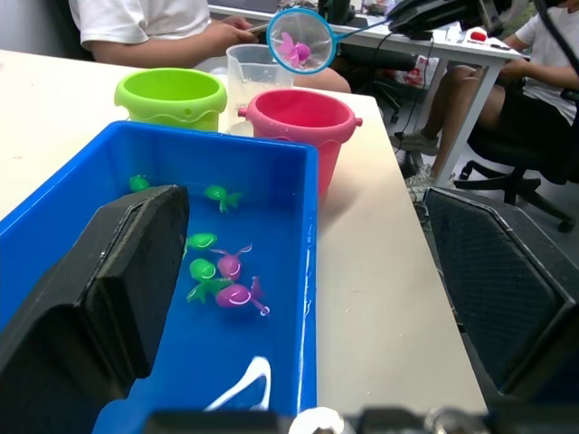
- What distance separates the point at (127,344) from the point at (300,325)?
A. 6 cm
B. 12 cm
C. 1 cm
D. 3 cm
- B
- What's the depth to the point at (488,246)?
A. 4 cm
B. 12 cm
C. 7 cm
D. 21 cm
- C
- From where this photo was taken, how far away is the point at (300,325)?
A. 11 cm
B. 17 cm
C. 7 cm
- B
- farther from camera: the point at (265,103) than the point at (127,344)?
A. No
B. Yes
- B
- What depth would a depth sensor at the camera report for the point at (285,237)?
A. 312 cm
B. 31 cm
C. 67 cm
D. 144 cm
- B
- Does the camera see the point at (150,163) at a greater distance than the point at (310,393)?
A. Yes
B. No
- A
